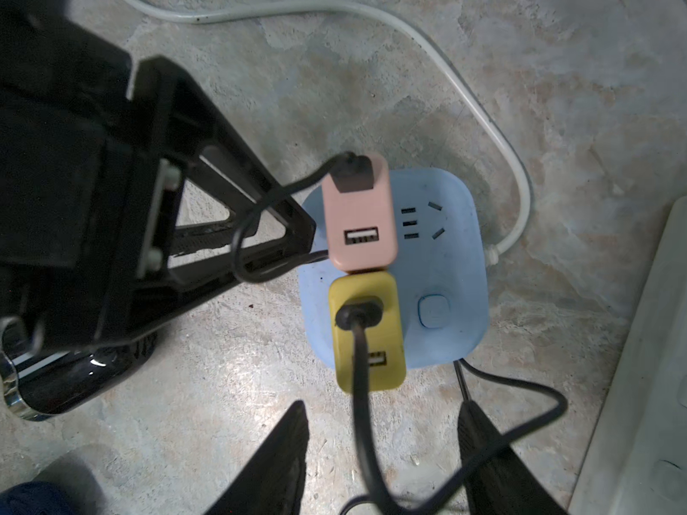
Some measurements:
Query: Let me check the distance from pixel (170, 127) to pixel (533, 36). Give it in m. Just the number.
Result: 0.220
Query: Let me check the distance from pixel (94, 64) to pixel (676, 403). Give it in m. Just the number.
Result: 0.252
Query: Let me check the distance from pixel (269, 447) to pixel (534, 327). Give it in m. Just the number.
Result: 0.159
